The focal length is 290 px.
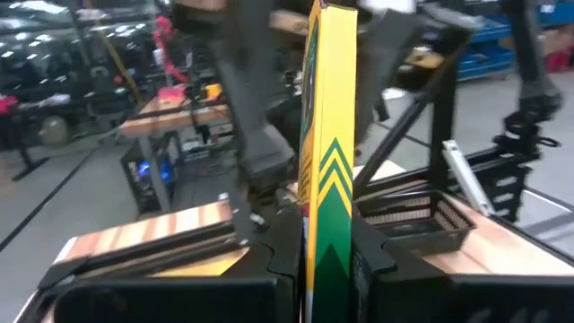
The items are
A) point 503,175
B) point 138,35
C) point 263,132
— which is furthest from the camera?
point 138,35

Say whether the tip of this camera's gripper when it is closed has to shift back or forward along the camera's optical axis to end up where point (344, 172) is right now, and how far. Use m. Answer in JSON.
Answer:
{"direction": "back", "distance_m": 0.036}

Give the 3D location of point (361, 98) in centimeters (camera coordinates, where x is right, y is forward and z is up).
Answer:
(3.9, 15.7, 3.6)

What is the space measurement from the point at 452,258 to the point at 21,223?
319.3 centimetres

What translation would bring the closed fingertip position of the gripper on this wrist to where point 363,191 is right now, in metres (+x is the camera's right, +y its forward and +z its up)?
(0.130, 0.434, -0.032)

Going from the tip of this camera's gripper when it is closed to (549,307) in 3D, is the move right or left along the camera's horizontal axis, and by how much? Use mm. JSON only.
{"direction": "right", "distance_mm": 22}

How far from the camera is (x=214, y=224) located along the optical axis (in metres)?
0.556

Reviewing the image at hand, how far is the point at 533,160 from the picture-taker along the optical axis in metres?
0.647

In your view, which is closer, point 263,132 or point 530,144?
point 263,132

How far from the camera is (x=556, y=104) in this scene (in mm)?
589

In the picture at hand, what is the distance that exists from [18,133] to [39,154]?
424 millimetres

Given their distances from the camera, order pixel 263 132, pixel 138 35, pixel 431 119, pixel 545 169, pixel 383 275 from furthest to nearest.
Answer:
pixel 138 35 > pixel 545 169 > pixel 431 119 > pixel 263 132 > pixel 383 275

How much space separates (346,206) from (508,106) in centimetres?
432.5

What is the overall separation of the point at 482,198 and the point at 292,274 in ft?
1.907

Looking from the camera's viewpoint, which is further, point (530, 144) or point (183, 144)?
point (183, 144)

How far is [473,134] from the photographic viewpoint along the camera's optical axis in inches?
111.75

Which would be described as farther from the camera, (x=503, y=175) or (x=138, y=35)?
(x=138, y=35)

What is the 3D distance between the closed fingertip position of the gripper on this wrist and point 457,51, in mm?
162

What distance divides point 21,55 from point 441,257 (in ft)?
15.381

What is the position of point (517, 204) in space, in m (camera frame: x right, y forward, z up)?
(0.533, 0.670, -0.092)

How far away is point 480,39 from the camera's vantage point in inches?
167.99

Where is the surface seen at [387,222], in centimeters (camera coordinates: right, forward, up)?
(17.6, 51.5, -10.2)

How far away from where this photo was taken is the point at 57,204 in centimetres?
265.9

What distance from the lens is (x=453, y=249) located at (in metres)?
0.435

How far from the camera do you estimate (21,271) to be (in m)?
1.856

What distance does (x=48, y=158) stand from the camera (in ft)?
12.652

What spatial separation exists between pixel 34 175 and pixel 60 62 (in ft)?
4.541
